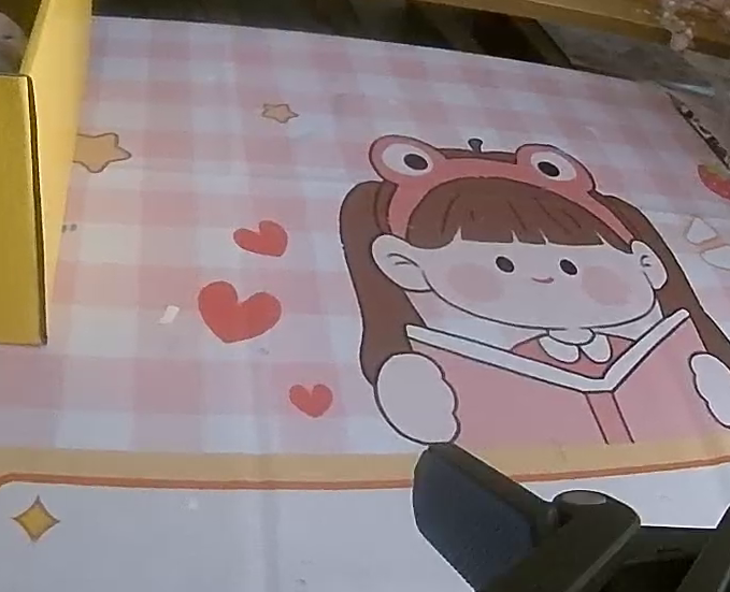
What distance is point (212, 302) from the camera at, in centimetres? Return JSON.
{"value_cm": 32.5}
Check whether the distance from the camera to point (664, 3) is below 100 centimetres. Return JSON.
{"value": true}
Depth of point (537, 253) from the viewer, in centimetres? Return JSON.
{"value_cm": 40.2}
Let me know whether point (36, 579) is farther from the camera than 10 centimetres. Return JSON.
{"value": true}
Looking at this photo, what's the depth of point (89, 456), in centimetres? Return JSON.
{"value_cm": 25.9}
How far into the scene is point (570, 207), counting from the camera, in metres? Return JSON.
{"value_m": 0.439}
